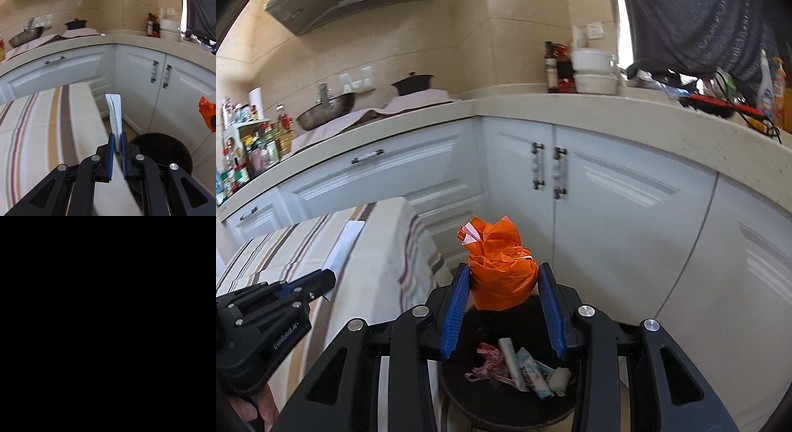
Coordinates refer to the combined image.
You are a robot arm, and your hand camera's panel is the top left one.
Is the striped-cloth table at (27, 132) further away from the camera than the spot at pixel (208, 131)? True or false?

false

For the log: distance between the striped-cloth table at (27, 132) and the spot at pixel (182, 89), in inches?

about 22.9 in

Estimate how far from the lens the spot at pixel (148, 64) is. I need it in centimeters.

about 50.8 cm

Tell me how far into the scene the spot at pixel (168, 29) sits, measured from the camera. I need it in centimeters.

about 59.5 cm

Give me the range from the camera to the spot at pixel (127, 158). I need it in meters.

about 0.079 m

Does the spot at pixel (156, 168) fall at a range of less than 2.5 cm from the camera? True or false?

false

